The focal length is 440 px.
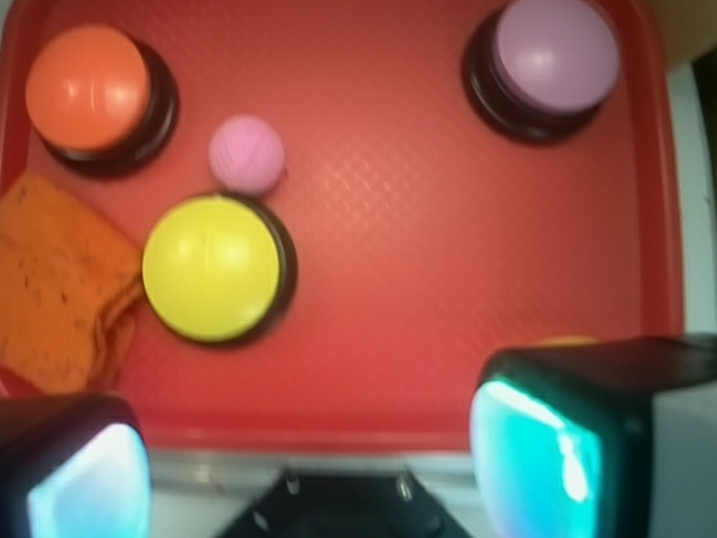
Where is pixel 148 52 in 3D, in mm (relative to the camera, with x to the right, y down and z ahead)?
(-120, -126, 234)

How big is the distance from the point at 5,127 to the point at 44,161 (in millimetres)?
30

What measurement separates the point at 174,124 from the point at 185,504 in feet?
0.732

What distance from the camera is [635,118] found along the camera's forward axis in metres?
0.274

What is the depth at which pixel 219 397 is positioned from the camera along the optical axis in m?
0.242

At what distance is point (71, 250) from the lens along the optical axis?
0.214m

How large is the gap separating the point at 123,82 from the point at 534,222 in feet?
0.805

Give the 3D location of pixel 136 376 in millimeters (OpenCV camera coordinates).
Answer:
(-127, 62, 238)

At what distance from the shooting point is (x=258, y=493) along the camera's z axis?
0.780 feet

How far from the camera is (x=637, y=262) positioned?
0.888 feet

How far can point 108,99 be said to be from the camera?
21.6cm

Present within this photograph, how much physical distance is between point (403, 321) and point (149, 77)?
197 millimetres

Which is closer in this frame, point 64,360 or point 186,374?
point 64,360

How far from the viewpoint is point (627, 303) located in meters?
0.268

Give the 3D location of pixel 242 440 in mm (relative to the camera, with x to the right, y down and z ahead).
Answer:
(-63, 95, 235)

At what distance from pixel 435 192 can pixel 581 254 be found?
9.5 centimetres

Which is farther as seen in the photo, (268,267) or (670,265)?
(670,265)

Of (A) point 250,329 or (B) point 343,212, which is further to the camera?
(B) point 343,212

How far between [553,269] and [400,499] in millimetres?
156

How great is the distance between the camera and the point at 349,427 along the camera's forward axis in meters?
0.244

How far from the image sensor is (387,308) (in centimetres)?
25.3
